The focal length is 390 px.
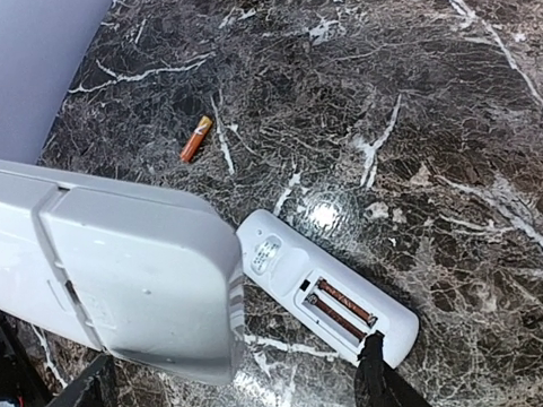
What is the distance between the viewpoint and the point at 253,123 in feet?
1.028

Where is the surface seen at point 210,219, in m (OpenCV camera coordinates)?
(-0.011, 0.003, 0.067)

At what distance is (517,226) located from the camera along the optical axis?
0.198 m

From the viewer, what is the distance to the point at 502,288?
19.5cm

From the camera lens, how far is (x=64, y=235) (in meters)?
0.067

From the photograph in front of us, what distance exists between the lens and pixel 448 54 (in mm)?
241

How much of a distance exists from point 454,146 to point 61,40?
1.870 ft

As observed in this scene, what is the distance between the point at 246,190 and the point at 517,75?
0.713 feet

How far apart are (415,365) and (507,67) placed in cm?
19.9

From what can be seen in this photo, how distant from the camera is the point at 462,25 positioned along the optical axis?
23.9cm

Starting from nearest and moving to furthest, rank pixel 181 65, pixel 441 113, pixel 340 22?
pixel 441 113
pixel 340 22
pixel 181 65

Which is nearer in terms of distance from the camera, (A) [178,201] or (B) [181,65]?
(A) [178,201]

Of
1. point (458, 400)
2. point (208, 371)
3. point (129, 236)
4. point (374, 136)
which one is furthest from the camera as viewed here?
point (374, 136)

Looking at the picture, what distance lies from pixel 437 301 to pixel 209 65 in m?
0.289

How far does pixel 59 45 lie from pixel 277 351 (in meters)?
0.544

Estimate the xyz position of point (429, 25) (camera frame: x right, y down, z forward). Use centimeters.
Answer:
(12.1, -13.0, 25.2)

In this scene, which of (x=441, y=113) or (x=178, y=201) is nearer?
(x=178, y=201)

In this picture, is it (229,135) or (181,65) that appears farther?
(181,65)

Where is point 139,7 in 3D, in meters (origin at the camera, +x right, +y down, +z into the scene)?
(-0.178, -0.269, 0.462)

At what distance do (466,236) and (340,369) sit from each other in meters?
0.113

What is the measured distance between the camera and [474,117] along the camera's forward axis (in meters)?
0.225

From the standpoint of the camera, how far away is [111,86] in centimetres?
44.2

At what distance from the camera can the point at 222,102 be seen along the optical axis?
0.336 m
